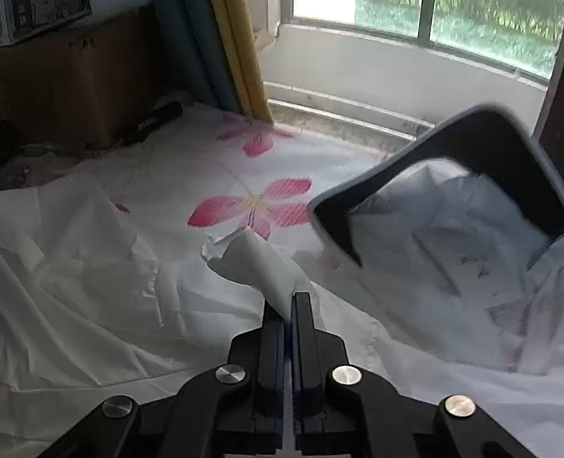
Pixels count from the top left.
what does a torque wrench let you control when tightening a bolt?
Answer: how much torque is applied
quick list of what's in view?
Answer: A gripper, crumpled white cloth, a pink-flowered sheet, a curved dark object, a brown box, curtains and a window.
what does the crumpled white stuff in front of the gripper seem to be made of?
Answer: thin fabric
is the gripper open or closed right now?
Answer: closed, or nearly so
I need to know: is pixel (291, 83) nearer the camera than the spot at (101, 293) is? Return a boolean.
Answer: False
